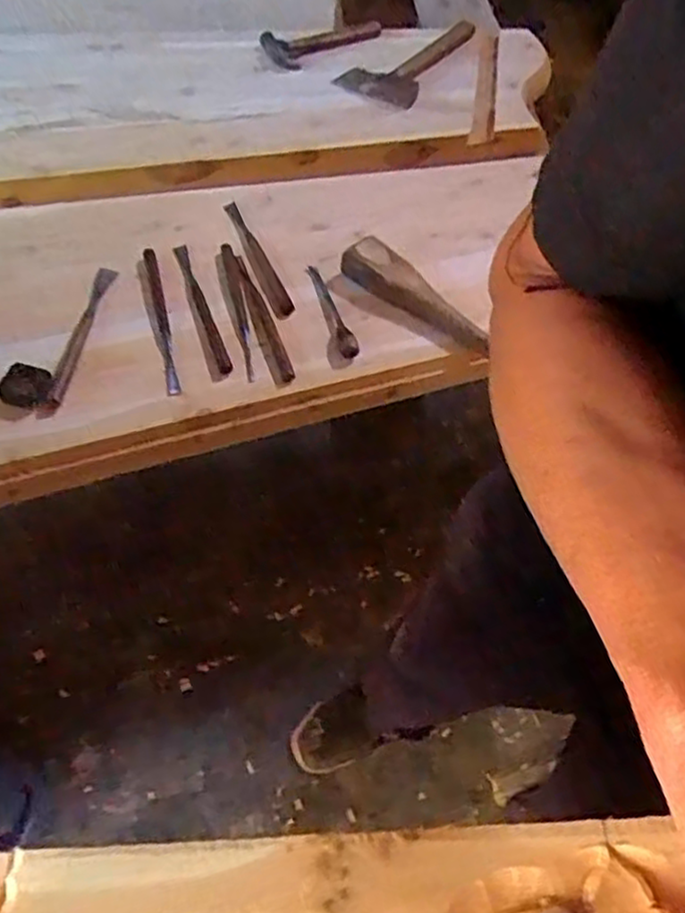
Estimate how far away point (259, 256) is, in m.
1.079
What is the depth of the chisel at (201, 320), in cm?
99.1
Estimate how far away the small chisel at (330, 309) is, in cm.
99.6
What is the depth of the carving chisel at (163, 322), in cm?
97.8
